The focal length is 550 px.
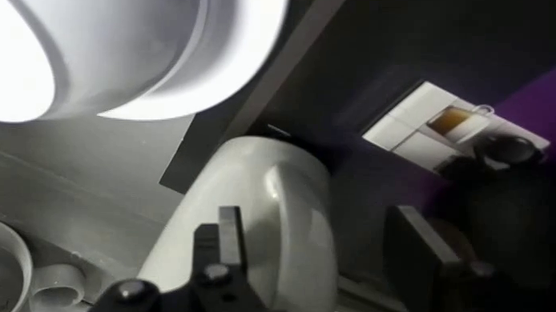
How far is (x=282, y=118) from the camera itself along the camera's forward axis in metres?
0.199

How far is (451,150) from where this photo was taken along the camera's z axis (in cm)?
19.1

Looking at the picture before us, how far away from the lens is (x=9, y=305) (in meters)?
0.427

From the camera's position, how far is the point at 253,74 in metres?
0.178

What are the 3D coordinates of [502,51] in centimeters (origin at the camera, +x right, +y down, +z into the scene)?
(5.8, -2.7, 15.5)

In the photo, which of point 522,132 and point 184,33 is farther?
point 522,132

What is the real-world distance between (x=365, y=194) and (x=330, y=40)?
0.261ft

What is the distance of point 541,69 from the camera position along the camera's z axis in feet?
0.513

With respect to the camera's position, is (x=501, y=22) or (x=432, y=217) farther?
(x=432, y=217)

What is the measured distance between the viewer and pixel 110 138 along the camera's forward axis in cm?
24.4

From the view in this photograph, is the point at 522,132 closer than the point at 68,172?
Yes

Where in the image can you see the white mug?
(304, 270)

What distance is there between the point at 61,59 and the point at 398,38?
0.091 meters

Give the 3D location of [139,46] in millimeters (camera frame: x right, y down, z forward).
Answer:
(-37, -29, 143)

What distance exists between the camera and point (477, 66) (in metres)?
0.161

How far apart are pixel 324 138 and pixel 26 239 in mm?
281

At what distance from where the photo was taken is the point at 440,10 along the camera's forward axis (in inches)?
5.85

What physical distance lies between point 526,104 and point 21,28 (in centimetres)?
13.8
